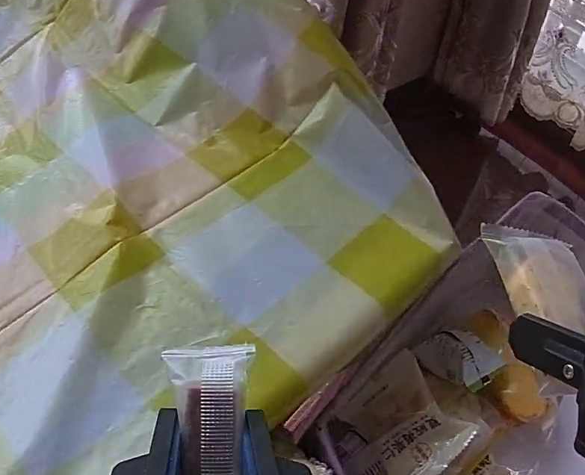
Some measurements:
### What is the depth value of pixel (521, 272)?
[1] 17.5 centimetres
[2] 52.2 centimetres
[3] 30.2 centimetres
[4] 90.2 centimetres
1

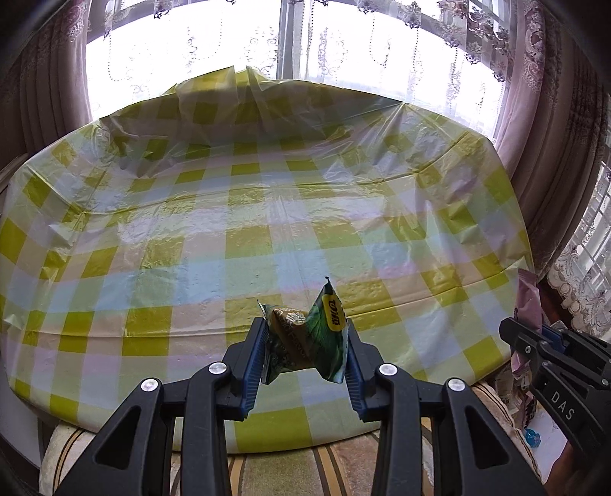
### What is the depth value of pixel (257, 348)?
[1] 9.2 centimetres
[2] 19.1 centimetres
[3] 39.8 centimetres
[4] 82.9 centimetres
1

